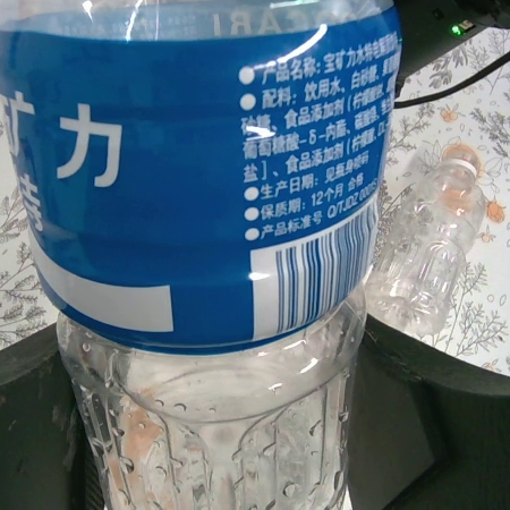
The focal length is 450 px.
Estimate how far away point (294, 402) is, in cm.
8.3
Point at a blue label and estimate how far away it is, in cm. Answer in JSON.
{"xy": [198, 176], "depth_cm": 5.5}
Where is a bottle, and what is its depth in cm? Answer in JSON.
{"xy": [435, 227], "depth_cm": 38.9}
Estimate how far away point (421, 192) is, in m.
0.404
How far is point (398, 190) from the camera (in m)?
0.411
